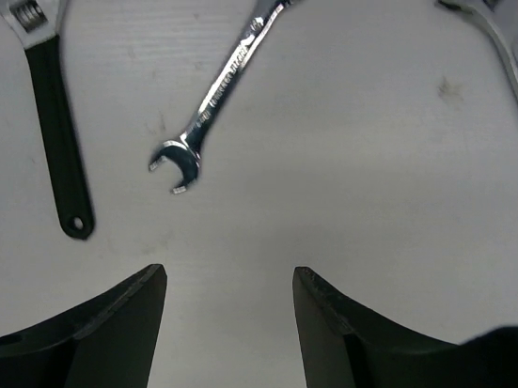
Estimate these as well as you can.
**Question:** Which way should the dark tool handle slide to get closer to the centre of the photo, left or right?
**Answer:** right

**Question:** If the photo were rotated a quarter turn clockwise, would the dark tool handle end up nearer the bottom or top?
**Answer:** top

